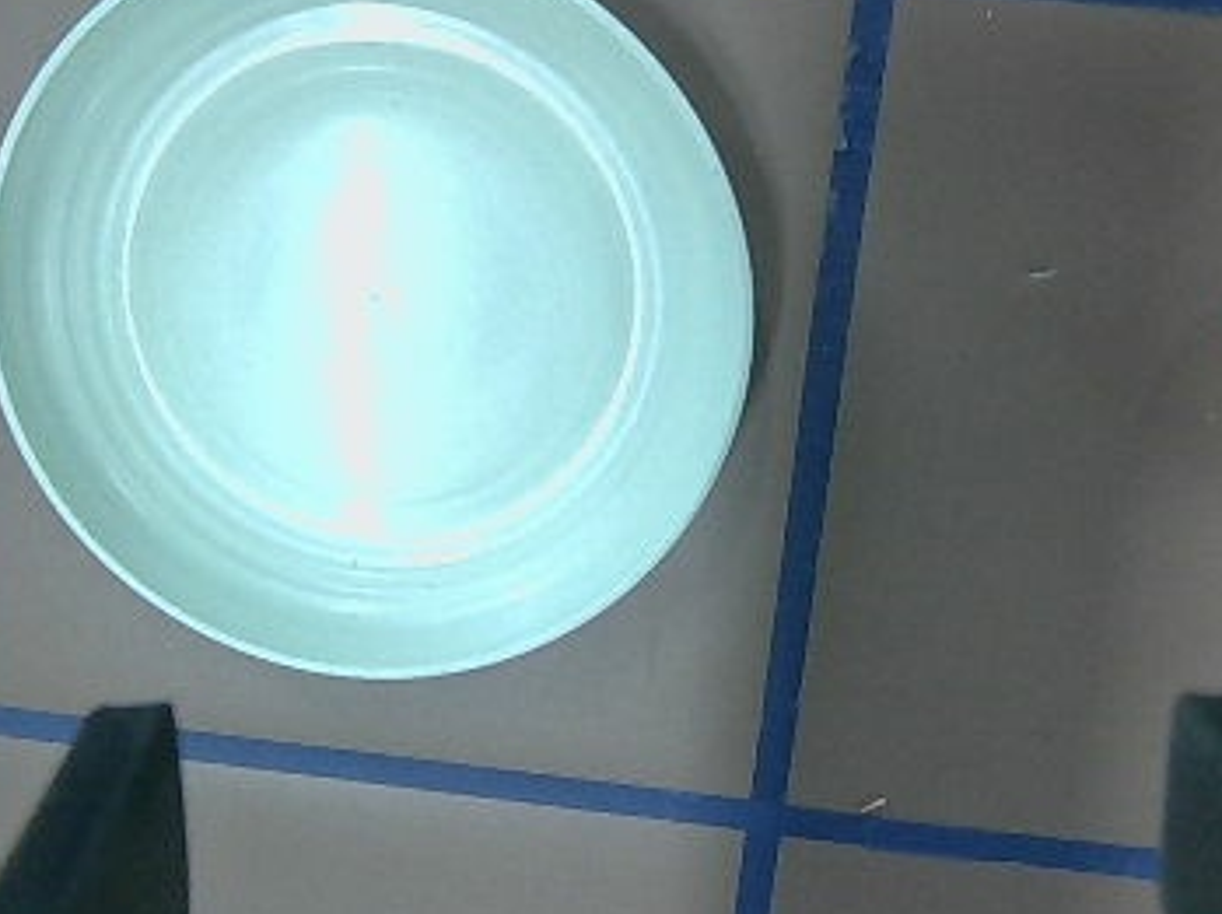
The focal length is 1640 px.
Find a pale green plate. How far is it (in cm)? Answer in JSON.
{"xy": [365, 264], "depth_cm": 42.7}
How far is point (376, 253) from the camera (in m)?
0.426
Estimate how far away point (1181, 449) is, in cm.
42.5
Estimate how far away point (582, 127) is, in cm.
40.8
